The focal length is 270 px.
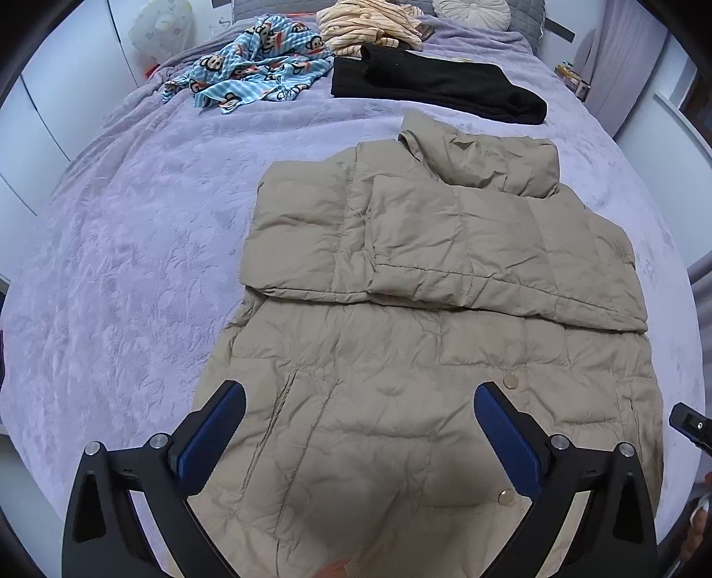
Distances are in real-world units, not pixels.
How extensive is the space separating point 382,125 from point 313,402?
1.344 feet

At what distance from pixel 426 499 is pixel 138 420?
29.6 centimetres

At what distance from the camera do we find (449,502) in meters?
0.166

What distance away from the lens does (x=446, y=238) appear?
24.7 cm

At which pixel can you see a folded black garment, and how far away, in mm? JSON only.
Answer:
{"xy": [436, 84], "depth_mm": 418}

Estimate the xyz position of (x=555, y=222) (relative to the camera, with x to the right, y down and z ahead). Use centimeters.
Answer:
(23.0, -9.7, 25.0)

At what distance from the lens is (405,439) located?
0.640 ft

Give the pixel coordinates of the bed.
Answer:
(111, 276)

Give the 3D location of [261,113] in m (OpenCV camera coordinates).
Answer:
(-0.174, -0.345, 0.383)

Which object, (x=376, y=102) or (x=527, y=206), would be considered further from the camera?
(x=376, y=102)

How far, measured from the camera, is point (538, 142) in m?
0.288

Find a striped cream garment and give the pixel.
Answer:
(369, 22)

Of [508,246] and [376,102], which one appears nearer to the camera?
[508,246]

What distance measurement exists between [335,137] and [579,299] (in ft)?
1.307

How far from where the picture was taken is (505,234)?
0.801 feet

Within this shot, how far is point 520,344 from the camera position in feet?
0.735

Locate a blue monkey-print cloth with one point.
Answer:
(249,66)

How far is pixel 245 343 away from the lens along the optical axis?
23.6 centimetres

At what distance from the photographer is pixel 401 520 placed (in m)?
0.164

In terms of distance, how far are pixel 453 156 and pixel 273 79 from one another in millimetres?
458

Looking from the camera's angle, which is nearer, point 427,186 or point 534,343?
point 534,343
